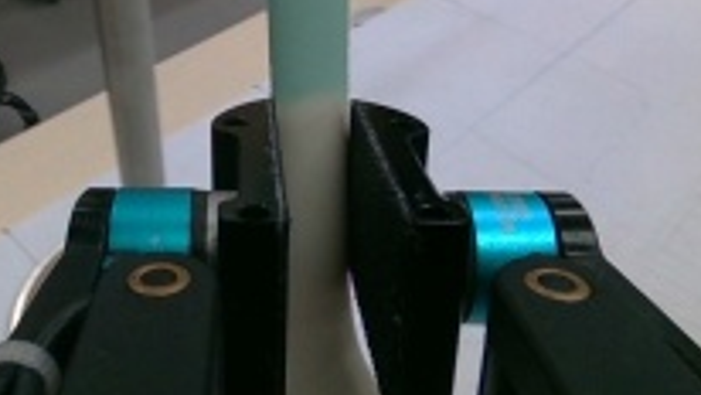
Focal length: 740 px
Along the viewing direction, how far away is pixel <631, 178>? Roughly is fine. Write numbers in words.

Forty-nine centimetres.

Does pixel <372, 277> sit beyond the 18 centimetres mark from the camera? (yes/no)

No.

Determine whether pixel <280, 28> or pixel <52, 338> is closer to the camera.

Pixel <52, 338>.

Distance of pixel <440, 76> from the lens? Roughly is fine. Write numbers in words.

Fifty-five centimetres.

need distance pixel <52, 338> to pixel <440, 76>
Roughly is fine. Write numbers in words.

Fifty centimetres.

Calculate the distance from pixel <631, 178> to pixel <28, 93>. Roughly is fine. Write numbers in words.

One hundred thirty-two centimetres.

camera to pixel <28, 93> distance pls
Roughly is fine. Write numbers in words.

One hundred forty-seven centimetres.

Pixel <379, 188> is how far from the camera? Roughly is fine. Write numbers in words.

Nine centimetres.

